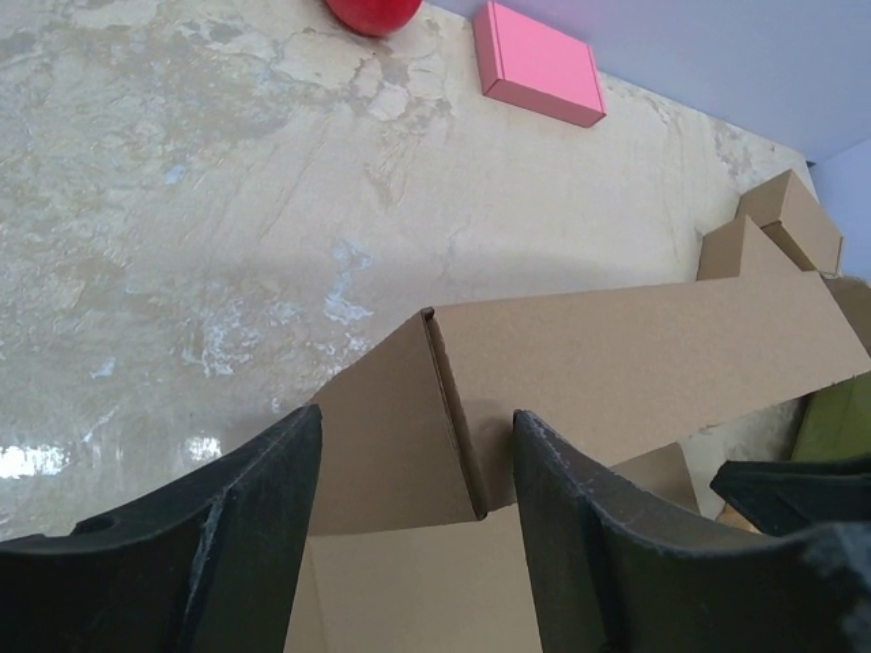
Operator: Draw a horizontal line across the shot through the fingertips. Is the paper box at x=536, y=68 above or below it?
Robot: Above
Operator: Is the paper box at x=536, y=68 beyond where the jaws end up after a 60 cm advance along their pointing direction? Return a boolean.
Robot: False
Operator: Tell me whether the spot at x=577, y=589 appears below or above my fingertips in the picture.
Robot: Below
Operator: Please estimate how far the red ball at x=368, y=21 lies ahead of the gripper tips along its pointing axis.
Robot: 341 mm
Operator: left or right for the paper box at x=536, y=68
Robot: Right
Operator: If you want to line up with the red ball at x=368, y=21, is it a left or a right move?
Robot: Left
